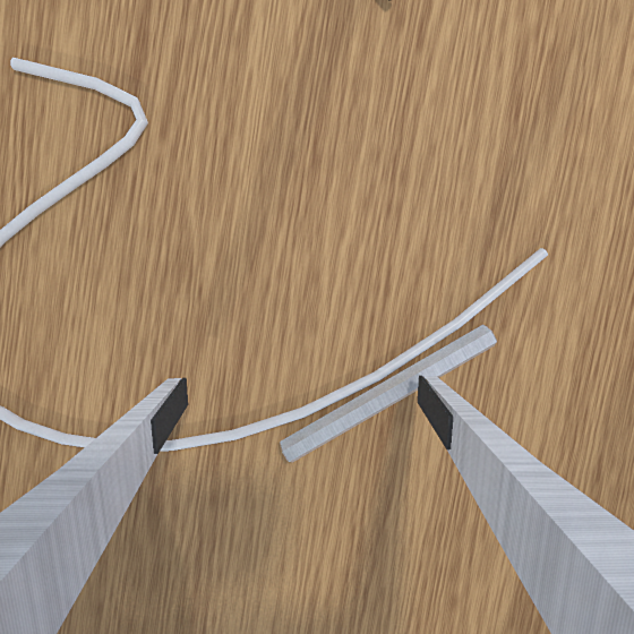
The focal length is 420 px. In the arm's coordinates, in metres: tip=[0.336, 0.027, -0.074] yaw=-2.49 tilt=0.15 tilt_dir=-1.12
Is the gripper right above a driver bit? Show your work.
Driver bit: at (386, 393)
Where the gripper would land: (302, 380)
Offset right in the image ~ 0.029 m
Offset up in the image ~ -0.003 m
Image right, in the arm's axes = (cos(yaw), sin(yaw)) = (cos(-2.49), sin(-2.49)) = (-0.795, -0.606)
Image up, in the arm's axes = (-sin(yaw), cos(yaw)) = (0.606, -0.795)
Move = offset right * image right + offset up * image up = 0.029 * (-0.795, -0.606) + (-0.003) * (0.606, -0.795) = (-0.025, -0.015) m
Target = tip + move = (0.336, 0.027) + (-0.025, -0.015) = (0.311, 0.012) m
Distance to move = sqrt((-0.025)**2 + (-0.015)**2) = 0.029 m
Lined up (within 0.02 m)? 0.029 >= 0.02, so no
